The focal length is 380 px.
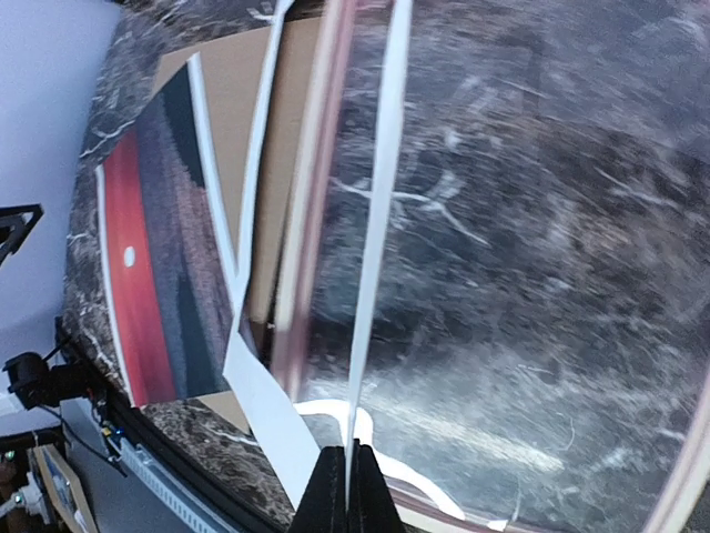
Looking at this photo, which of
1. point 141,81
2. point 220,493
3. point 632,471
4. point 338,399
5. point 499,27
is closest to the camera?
point 632,471

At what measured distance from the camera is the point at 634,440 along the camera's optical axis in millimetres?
177

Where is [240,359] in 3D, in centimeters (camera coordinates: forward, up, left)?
(33.8, -8.5, 9.7)

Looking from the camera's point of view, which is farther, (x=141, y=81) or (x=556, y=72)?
(x=141, y=81)

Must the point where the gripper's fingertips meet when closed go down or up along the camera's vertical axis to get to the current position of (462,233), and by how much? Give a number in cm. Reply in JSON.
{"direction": "up", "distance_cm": 7.4}

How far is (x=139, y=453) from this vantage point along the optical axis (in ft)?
1.508

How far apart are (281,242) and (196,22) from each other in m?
0.351

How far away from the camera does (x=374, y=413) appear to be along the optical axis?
0.898 ft

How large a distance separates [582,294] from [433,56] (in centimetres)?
19.9

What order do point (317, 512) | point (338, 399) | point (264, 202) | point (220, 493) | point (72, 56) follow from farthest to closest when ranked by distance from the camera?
point (72, 56) → point (220, 493) → point (264, 202) → point (338, 399) → point (317, 512)

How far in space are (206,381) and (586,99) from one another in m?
0.414

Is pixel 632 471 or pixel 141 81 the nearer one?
pixel 632 471

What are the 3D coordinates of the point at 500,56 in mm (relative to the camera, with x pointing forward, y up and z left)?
(225, 149, -110)

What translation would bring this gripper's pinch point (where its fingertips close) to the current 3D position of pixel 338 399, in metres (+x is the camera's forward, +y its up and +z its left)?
(0.195, -0.052, 0.005)

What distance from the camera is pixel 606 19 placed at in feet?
0.596

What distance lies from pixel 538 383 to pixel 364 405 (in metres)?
0.130

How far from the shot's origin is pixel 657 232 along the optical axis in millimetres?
176

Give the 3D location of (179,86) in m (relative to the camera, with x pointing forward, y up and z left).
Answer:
(0.412, 0.228, 0.209)

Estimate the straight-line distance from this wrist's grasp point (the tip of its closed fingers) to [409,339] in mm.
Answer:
174

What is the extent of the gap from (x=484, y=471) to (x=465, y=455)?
1.8cm

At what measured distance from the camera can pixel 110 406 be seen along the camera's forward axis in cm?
51.3

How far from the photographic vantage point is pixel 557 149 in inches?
8.22

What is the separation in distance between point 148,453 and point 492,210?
53.2 cm

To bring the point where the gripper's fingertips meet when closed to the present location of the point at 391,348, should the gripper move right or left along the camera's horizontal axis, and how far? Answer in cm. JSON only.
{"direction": "right", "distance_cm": 3.3}

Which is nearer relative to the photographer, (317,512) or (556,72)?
(317,512)

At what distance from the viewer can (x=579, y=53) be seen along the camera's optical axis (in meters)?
0.196

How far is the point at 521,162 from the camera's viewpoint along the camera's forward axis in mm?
221
